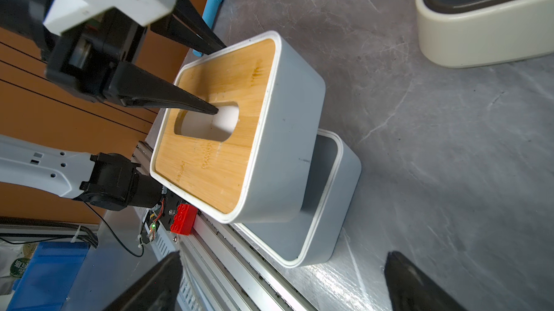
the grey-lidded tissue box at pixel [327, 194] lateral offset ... Right by 0.039 metres
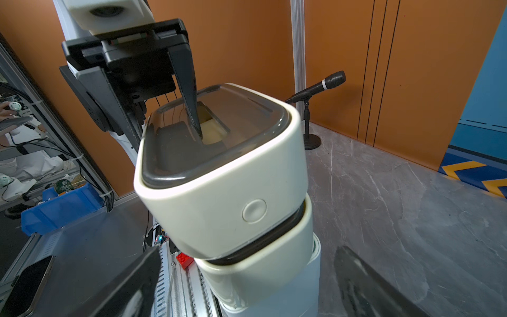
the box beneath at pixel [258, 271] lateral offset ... Right by 0.007 metres
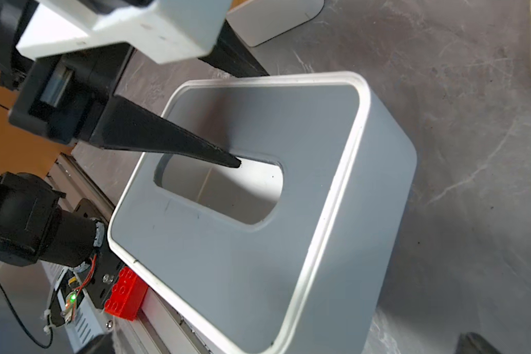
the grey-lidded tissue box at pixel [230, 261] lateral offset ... Left by 0.027 metres
